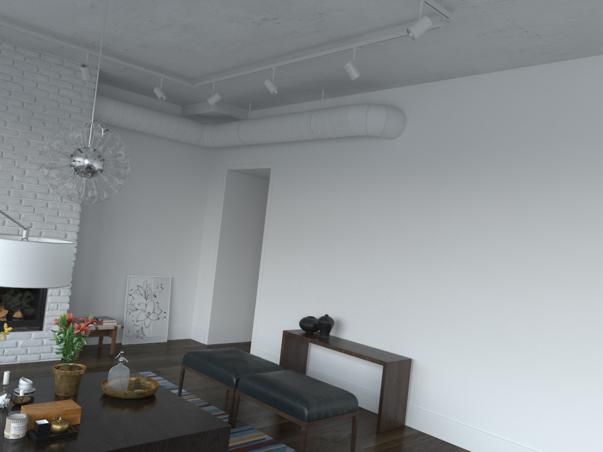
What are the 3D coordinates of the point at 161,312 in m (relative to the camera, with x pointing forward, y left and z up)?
(7.06, 1.90, -1.17)

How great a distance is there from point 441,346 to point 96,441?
2.98 meters

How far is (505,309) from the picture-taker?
4257 millimetres

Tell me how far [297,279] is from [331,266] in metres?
0.55

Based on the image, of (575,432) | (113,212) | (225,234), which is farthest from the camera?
(225,234)

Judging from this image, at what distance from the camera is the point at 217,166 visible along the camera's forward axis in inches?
293

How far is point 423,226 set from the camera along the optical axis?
16.0 feet

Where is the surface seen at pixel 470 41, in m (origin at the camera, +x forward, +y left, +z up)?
(3.94, -1.27, 1.39)

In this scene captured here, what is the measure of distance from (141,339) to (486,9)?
5593 millimetres

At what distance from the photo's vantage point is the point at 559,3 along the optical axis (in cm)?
322

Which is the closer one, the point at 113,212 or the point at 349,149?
the point at 349,149

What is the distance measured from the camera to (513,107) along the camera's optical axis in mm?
4372

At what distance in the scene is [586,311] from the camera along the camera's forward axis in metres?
3.82

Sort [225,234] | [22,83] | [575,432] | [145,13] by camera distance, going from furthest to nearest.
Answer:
[225,234] > [22,83] > [145,13] > [575,432]

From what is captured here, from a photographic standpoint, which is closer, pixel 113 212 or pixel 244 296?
pixel 113 212

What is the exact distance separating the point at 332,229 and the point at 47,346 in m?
3.30

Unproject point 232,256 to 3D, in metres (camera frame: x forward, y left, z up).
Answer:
(7.42, 0.98, -0.43)

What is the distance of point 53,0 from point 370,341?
407 cm

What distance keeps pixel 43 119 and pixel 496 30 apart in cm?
441

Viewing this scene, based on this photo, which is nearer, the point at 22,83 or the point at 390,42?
the point at 390,42

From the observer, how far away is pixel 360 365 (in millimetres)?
5266

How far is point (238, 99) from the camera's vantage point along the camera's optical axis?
6432 mm

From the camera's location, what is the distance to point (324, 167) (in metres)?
5.90
